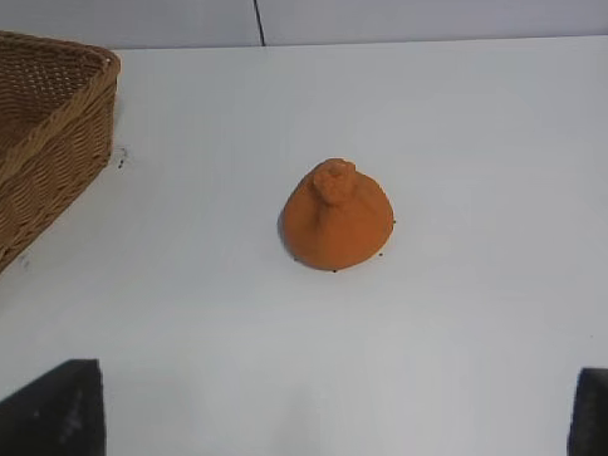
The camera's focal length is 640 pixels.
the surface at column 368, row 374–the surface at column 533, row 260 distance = 15.6 cm
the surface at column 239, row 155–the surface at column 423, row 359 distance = 26.8 cm
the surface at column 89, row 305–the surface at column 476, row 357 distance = 27.4 cm
